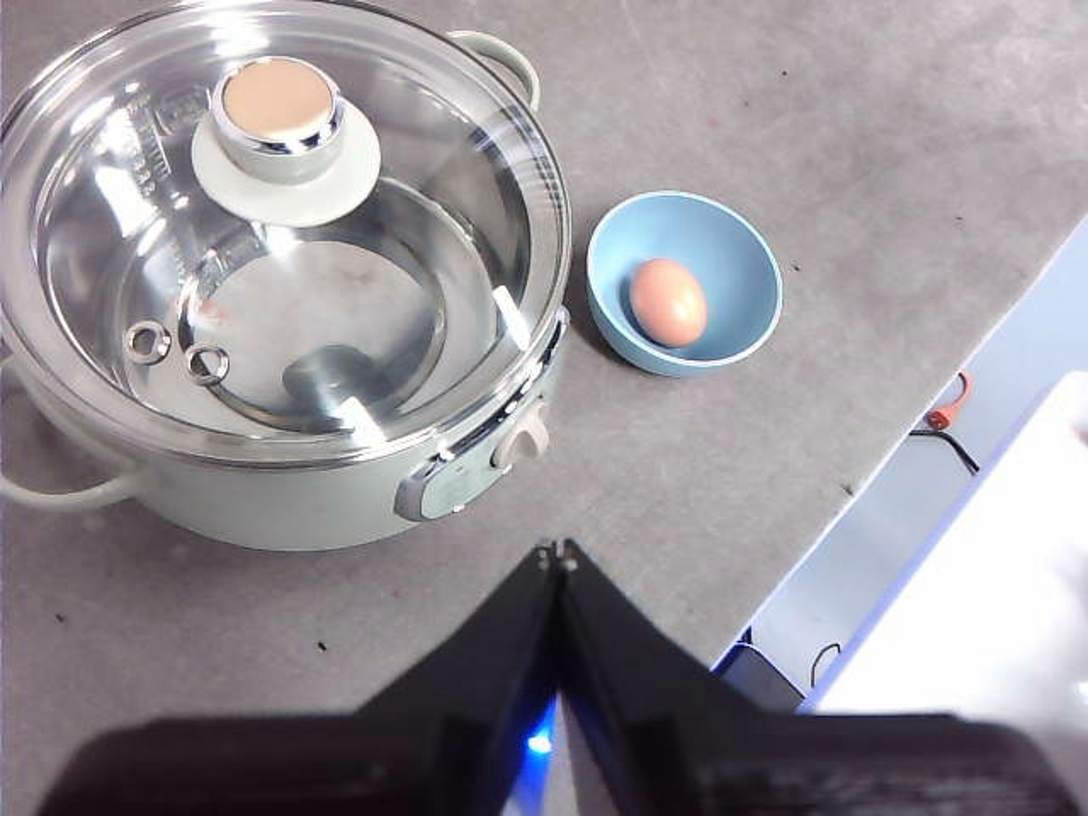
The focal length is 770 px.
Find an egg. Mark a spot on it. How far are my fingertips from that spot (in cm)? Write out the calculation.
Where the fingertips would meet: pixel (555, 564), depth ≈ 13.3 cm
Egg: pixel (667, 298), depth ≈ 46.8 cm
Ahead = object depth − fingertip depth = 46.8 − 13.3 = 33.5 cm
Right of the fingertips ≈ 6.7 cm
Down from the fingertips ≈ -9.4 cm
Total distance = √(ahead² + right² + down²) = √(33.5² + 6.7² + (-9.4)²) = 35.4 cm
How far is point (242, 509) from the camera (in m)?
0.322
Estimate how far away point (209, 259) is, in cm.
41.4
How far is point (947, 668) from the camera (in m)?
0.448
